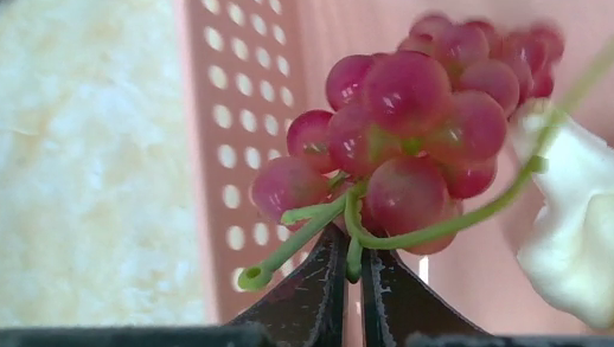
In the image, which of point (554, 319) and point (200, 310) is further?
point (200, 310)

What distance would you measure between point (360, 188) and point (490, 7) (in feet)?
0.45

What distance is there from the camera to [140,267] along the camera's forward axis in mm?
302

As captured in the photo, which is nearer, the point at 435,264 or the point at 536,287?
the point at 536,287

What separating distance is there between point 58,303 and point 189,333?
0.33 metres

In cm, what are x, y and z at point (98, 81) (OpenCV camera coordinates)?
(-12.3, -5.6, 32.2)

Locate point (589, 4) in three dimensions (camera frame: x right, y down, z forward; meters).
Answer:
(0.117, -0.070, 0.197)

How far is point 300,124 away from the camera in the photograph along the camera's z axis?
140 mm

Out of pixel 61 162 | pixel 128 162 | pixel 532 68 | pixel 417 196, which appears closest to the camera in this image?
pixel 417 196

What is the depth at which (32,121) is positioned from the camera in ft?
1.14

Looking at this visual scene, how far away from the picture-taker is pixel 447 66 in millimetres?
140

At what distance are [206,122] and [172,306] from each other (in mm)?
140

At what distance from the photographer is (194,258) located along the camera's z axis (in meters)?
0.29

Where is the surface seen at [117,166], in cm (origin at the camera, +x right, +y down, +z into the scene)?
(-10.8, -0.5, 31.3)

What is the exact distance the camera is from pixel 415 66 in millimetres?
118

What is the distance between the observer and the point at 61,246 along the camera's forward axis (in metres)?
0.33

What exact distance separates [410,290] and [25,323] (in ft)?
1.06

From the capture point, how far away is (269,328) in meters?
0.08

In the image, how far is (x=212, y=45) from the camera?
19.9cm

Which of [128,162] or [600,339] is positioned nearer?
[600,339]

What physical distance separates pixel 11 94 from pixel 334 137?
30.5 cm

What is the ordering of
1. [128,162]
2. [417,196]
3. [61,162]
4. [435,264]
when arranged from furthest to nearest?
[61,162], [128,162], [435,264], [417,196]

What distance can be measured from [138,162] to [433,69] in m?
0.23
